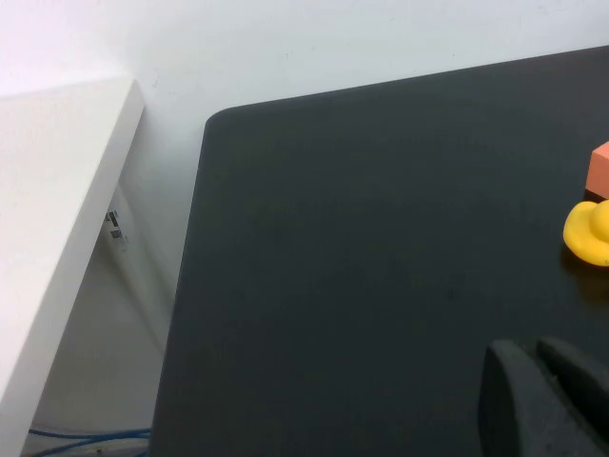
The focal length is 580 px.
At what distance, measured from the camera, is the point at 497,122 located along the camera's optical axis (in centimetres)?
60.1

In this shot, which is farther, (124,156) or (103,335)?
(103,335)

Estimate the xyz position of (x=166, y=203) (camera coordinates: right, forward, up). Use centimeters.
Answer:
(-19.9, 82.3, 4.4)

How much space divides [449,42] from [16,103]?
0.519 m

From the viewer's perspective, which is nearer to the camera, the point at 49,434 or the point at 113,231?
the point at 113,231

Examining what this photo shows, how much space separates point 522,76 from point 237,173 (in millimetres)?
348

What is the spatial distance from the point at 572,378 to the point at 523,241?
15.11 inches

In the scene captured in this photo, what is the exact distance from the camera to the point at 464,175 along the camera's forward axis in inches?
21.16

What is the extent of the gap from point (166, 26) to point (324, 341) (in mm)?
435

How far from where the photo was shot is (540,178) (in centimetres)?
51.9

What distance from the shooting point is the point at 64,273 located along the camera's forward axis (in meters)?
0.462

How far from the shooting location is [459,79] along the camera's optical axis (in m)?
0.684

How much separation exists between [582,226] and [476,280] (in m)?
0.089

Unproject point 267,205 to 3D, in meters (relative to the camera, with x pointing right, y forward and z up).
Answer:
(-0.037, 0.544, 0.027)

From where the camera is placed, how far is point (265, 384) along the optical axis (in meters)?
0.389

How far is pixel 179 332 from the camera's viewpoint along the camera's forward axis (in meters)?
0.435

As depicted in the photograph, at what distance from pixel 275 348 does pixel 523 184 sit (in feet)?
0.886

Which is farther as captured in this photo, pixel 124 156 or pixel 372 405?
pixel 124 156

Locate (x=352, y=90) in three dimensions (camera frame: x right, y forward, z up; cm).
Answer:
(5.5, 69.8, 17.2)

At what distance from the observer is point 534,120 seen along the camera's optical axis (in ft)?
1.950

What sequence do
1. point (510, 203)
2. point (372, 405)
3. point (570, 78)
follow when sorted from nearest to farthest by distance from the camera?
point (372, 405) < point (510, 203) < point (570, 78)

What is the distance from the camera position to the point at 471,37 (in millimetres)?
682

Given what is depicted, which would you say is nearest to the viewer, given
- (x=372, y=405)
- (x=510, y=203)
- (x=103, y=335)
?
(x=372, y=405)
